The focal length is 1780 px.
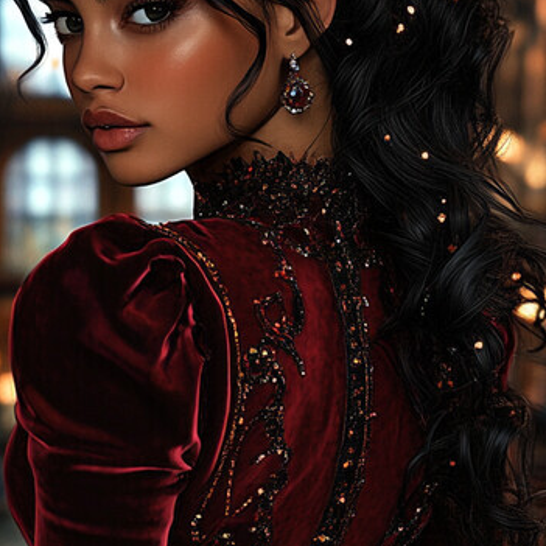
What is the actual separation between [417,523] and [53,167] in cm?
3332

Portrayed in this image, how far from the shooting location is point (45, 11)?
138 centimetres

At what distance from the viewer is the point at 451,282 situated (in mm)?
1354

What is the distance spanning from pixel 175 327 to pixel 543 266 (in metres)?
0.42

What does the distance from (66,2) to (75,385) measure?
30cm

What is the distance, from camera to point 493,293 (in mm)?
1399

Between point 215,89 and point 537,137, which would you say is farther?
point 537,137

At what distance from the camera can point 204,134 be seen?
1.29m

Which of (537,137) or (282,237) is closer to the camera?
(282,237)

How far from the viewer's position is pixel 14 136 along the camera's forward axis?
113 feet

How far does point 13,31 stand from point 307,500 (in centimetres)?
3320

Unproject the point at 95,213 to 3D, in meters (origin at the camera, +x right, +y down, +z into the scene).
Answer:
(-3.53, -1.17, 35.45)

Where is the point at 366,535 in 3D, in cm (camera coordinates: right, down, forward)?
(7, 20, 136)

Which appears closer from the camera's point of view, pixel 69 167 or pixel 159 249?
pixel 159 249

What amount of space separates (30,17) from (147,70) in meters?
0.17

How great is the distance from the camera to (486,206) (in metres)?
1.39

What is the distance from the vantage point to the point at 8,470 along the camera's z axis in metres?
1.24

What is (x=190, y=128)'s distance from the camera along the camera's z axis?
1279 millimetres

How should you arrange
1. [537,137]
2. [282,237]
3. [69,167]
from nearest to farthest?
[282,237] < [537,137] < [69,167]

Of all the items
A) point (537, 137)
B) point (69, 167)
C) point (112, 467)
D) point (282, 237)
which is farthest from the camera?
point (69, 167)

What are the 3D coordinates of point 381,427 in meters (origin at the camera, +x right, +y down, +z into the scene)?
(0.08, 0.12, 1.35)

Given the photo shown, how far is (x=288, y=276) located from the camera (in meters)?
1.28

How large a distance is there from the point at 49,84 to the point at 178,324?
3277 cm
